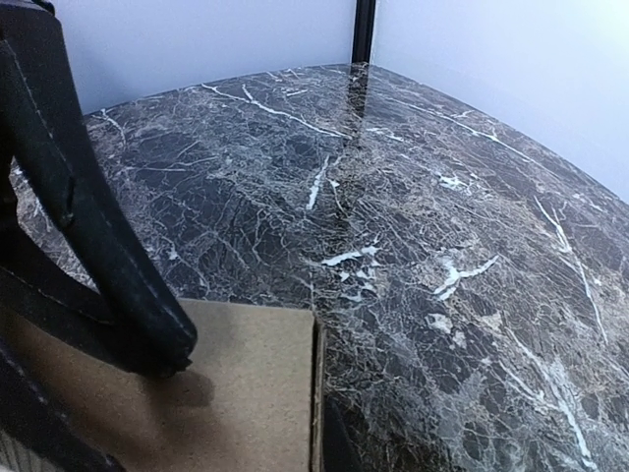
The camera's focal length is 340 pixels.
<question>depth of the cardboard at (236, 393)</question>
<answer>Approximately 5.5 centimeters.</answer>
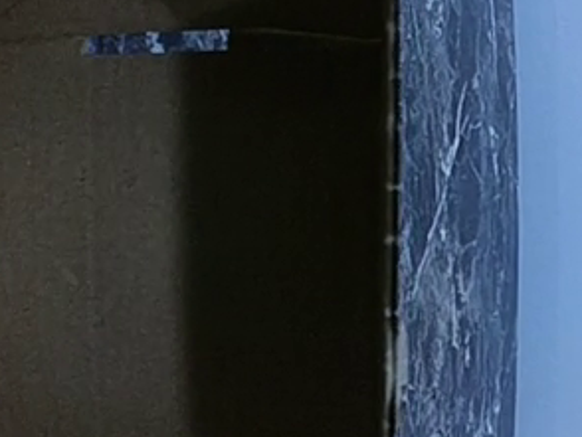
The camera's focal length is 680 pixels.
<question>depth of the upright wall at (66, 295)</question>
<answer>Approximately 14.1 centimeters.</answer>
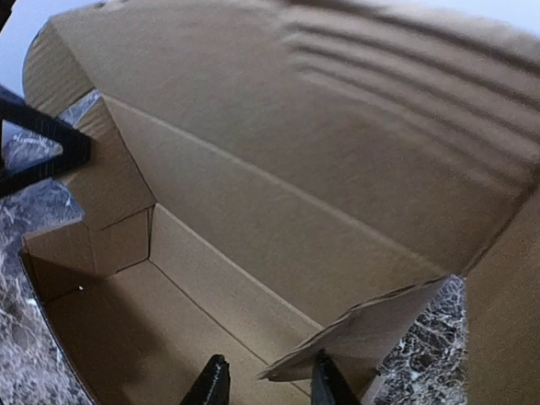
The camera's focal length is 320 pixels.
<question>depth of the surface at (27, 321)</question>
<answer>Approximately 19.7 centimeters.</answer>
